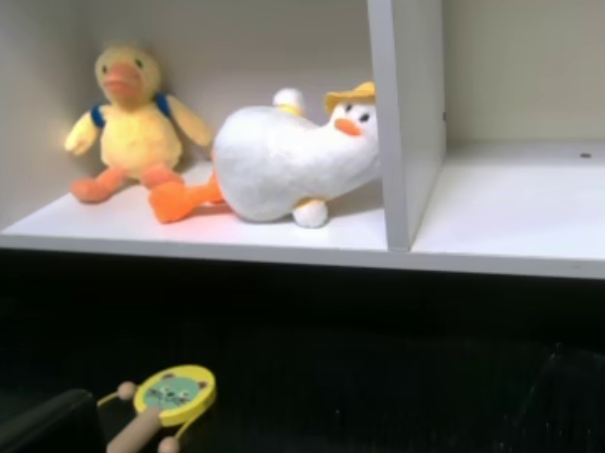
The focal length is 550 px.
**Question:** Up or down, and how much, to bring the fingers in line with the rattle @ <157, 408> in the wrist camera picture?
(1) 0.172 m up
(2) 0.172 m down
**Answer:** (2) 0.172 m down

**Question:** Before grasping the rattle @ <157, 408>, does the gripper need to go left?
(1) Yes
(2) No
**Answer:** (1) Yes

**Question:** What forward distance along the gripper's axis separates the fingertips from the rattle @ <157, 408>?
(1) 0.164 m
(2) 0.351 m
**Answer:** (1) 0.164 m

